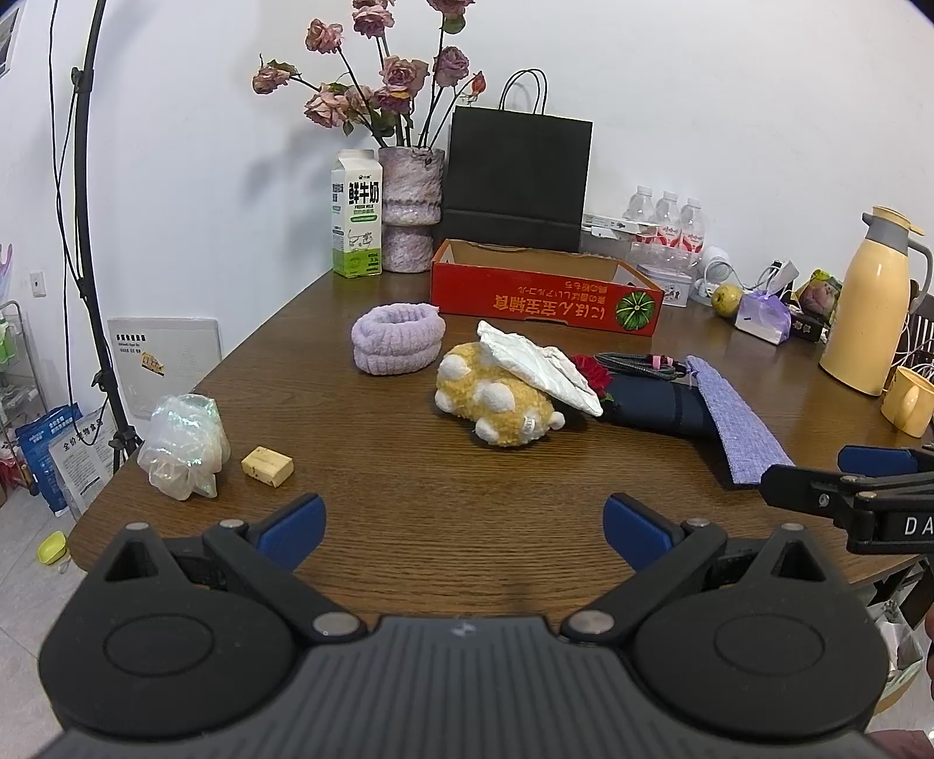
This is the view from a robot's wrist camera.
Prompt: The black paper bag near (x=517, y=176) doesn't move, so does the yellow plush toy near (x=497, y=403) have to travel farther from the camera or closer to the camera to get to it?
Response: farther

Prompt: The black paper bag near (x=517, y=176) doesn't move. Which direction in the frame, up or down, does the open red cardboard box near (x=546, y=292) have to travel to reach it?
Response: up

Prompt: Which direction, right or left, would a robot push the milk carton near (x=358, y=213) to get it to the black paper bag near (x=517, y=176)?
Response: right

